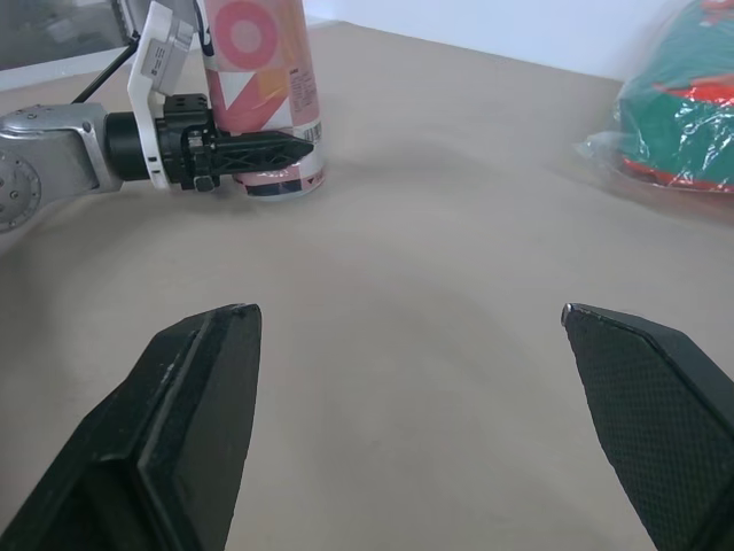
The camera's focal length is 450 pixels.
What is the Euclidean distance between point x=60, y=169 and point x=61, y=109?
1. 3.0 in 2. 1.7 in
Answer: 2
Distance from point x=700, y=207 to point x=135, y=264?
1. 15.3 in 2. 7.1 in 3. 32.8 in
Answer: 1
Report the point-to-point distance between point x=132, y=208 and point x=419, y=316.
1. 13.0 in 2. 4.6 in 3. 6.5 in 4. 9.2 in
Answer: 4
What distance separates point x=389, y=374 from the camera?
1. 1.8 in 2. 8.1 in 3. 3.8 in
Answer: 2
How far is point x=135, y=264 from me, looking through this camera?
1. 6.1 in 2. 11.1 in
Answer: 2
